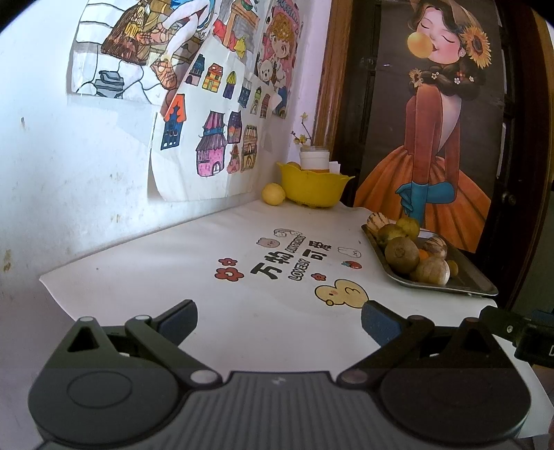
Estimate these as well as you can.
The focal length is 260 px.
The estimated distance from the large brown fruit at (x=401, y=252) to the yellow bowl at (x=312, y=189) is fourteen inches.
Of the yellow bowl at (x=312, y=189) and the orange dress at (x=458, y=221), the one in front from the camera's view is the yellow bowl.
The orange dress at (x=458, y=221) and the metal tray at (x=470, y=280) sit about twenty-seven inches from each other.
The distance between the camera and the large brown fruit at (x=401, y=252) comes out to thirteen inches.
